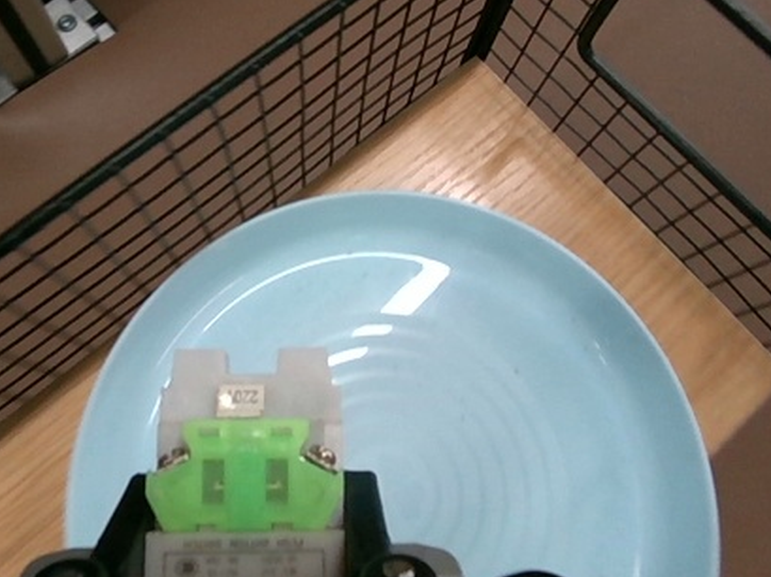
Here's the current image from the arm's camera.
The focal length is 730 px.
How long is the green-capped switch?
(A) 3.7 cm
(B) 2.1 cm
(A)
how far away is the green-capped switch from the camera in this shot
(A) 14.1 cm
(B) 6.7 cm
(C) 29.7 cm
(A)
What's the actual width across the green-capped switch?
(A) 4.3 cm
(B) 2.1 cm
(B)
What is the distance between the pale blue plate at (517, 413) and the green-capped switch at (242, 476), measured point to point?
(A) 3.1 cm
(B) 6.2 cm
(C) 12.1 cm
(C)
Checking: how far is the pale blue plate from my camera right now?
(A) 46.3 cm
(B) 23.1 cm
(B)
